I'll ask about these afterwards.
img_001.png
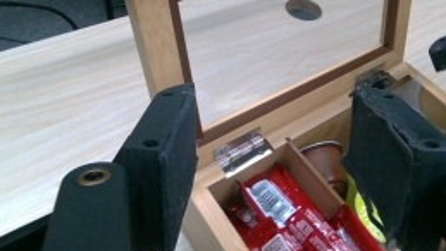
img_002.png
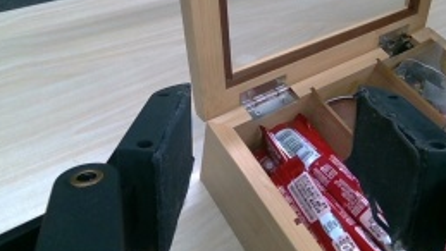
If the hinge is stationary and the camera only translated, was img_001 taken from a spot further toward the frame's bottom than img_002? no
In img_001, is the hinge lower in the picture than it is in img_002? yes
